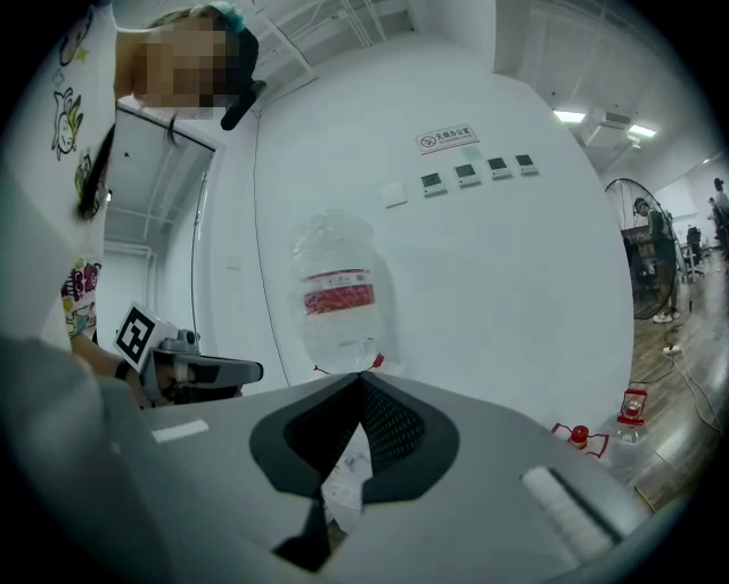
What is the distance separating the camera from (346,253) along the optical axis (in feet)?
1.419

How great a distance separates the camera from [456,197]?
530mm

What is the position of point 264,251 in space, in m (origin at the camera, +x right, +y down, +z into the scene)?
(-0.552, -0.204, 0.876)

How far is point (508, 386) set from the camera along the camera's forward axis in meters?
0.432

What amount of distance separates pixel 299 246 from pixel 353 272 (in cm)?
16.9

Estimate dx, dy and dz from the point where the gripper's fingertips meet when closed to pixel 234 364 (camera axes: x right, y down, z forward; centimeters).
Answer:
(-13.5, 3.1, 4.7)

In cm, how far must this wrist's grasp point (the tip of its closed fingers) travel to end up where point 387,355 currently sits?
53.9

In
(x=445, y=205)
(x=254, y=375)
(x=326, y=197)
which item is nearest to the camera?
(x=254, y=375)

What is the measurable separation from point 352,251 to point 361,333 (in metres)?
0.215

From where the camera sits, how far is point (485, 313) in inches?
19.10

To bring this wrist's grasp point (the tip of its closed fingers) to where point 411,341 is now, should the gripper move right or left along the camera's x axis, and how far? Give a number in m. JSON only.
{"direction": "right", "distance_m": 0.175}

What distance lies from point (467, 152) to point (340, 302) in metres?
0.741

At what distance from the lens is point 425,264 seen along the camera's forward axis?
567mm

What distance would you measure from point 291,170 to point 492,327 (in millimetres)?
1231

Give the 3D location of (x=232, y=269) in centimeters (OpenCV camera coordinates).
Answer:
(-80.2, -11.1, 90.7)

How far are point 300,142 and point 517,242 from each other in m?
1.253

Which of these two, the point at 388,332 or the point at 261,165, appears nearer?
the point at 388,332

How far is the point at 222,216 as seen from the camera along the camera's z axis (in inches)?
34.55

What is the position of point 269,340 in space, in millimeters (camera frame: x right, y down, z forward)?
(-503, 282, 833)

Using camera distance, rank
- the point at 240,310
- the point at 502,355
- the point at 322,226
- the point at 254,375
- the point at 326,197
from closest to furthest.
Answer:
1. the point at 254,375
2. the point at 322,226
3. the point at 502,355
4. the point at 326,197
5. the point at 240,310

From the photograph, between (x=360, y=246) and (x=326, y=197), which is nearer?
(x=360, y=246)

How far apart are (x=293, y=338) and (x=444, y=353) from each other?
65.5 centimetres

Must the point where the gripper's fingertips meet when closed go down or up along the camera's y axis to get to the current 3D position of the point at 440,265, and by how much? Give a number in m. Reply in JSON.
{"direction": "up", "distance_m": 0.129}

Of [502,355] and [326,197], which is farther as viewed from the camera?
[326,197]

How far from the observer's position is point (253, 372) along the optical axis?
0.169 meters

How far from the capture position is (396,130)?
0.621 metres

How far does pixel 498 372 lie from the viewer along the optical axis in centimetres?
45.3
